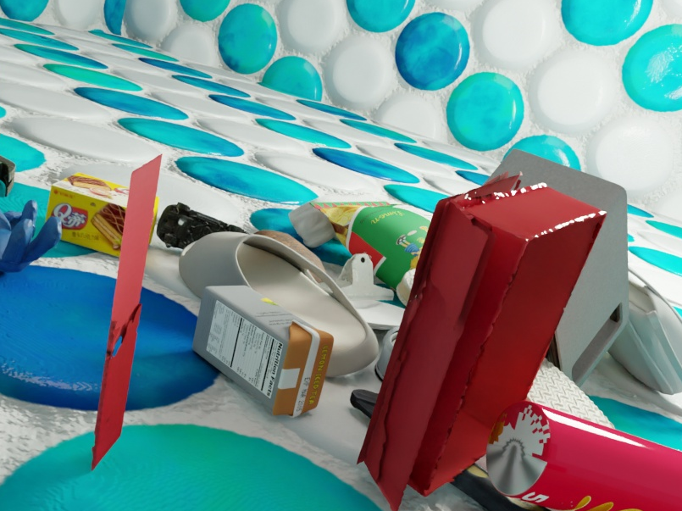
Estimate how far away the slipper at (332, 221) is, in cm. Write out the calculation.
Opposite edges: (289, 217), (385, 202)
Actual span parallel to the image plane ≈ 14.6 cm
Span in the image = sqrt((385 - 289)^2 + (217 - 202)^2) = 97 px
Focal length ≈ 780 px
Distance = focal length * actual span / span in the image = 780 * 14.6 / 97 = 117.4 cm
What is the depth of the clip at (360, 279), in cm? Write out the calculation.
Opposite edges: (354, 254), (385, 300)
Actual span parallel to the image plane ≈ 6.5 cm
Span in the image = sqrt((385 - 354)^2 + (300 - 254)^2) = 55 px
Distance = focal length * actual span / span in the image = 780 * 6.5 / 55 = 92.2 cm
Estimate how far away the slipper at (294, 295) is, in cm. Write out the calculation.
Opposite edges: (187, 245), (374, 359)
Actual span parallel to the image plane ≈ 22.1 cm
Span in the image = sqrt((374 - 187)^2 + (359 - 245)^2) = 219 px
Distance = focal length * actual span / span in the image = 780 * 22.1 / 219 = 78.7 cm
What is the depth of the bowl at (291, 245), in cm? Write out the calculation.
Opposite edges: (257, 231), (325, 269)
Actual span parallel to the image plane ≈ 9.2 cm
Span in the image = sqrt((325 - 257)^2 + (269 - 231)^2) = 78 px
Distance = focal length * actual span / span in the image = 780 * 9.2 / 78 = 92.0 cm
